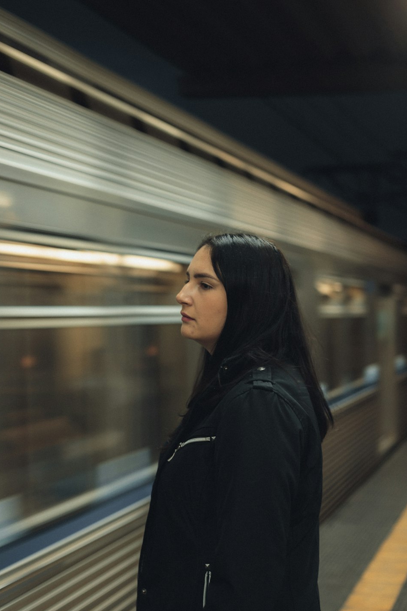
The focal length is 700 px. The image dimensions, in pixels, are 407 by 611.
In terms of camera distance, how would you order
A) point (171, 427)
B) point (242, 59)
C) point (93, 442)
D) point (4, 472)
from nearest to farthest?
point (4, 472) → point (93, 442) → point (171, 427) → point (242, 59)

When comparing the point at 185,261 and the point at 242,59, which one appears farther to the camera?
the point at 242,59

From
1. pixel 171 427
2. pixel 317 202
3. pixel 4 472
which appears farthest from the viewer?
pixel 317 202

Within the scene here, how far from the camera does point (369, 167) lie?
16.1 m

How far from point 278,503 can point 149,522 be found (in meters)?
0.34

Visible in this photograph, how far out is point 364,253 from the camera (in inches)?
277

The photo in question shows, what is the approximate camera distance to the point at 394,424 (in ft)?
28.3

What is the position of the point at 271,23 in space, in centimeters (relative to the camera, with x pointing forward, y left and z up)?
(615, -59, 247)

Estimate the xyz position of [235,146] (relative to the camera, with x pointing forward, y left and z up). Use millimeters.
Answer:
(4201, -190, 951)

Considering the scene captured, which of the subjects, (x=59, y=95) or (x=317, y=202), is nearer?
(x=59, y=95)

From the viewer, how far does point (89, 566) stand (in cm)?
257

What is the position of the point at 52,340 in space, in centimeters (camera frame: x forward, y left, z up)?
(246, 53, -12)

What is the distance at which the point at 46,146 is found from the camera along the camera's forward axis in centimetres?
240

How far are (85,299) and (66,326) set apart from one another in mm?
160

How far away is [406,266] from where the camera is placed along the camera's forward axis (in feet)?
30.3

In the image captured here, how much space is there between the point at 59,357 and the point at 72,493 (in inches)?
19.7

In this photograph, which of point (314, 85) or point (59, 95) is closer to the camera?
point (59, 95)

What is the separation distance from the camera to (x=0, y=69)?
2293 mm

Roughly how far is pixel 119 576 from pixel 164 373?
888 mm

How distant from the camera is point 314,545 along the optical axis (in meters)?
1.47

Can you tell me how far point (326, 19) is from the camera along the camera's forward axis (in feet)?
19.7

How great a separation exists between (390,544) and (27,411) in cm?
374

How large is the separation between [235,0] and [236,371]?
5.01 metres
